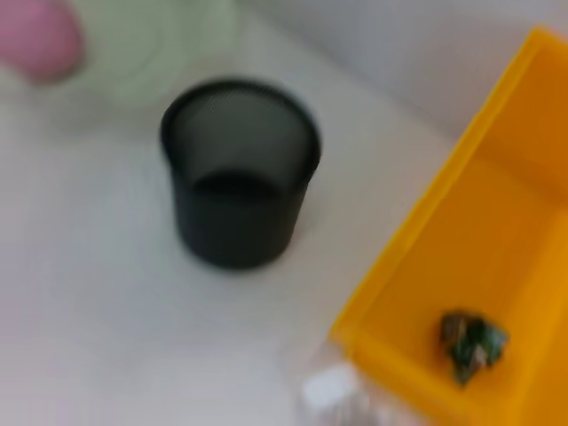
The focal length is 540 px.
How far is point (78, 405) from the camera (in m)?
0.304
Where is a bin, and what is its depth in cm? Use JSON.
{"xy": [498, 222], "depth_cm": 40.3}
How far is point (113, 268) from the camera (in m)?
0.345
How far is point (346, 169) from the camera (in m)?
0.408
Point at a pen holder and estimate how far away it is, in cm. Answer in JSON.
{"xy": [240, 169], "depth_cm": 37.3}
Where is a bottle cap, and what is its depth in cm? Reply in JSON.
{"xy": [328, 391], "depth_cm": 32.0}
